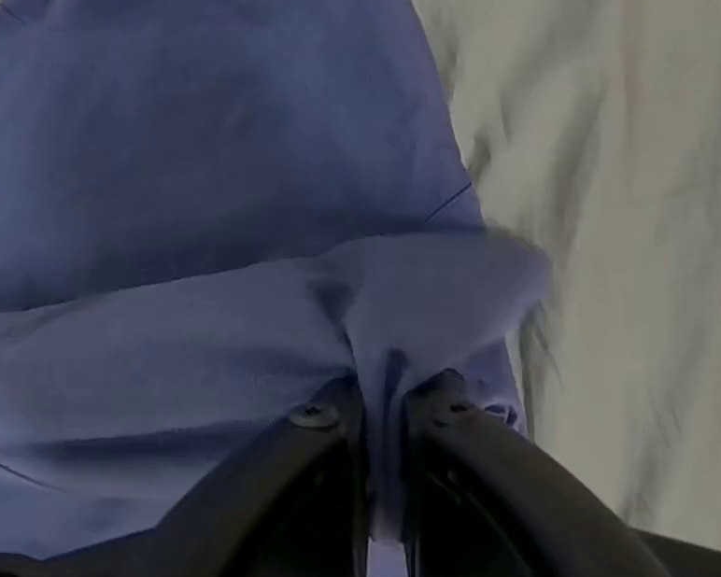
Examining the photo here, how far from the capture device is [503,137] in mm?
187

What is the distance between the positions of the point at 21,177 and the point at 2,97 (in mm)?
47

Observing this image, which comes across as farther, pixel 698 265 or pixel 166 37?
pixel 166 37

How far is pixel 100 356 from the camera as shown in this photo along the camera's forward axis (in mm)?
177

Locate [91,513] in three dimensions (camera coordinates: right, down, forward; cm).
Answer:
(-10.0, 9.0, 17.9)

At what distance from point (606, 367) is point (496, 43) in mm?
133

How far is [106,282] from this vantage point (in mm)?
186

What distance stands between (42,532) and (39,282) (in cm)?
10.1

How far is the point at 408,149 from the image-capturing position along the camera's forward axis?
0.599 feet

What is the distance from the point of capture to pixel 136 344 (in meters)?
0.176

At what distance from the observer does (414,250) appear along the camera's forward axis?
17.1 cm

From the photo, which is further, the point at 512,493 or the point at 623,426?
the point at 623,426

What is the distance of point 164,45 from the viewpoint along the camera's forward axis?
0.198m

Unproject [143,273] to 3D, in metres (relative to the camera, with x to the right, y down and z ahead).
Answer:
(-0.078, -0.003, 0.184)

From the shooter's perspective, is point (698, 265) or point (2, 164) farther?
point (2, 164)

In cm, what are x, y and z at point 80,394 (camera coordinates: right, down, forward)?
(-9.9, 4.2, 17.5)

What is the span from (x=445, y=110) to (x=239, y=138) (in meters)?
0.078

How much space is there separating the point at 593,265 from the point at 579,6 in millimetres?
115

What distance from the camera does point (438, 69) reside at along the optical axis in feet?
0.636

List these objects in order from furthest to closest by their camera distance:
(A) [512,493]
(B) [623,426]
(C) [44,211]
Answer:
(C) [44,211], (B) [623,426], (A) [512,493]

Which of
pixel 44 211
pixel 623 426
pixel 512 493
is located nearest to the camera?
pixel 512 493

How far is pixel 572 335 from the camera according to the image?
0.175m

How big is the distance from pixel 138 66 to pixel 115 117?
0.024 metres
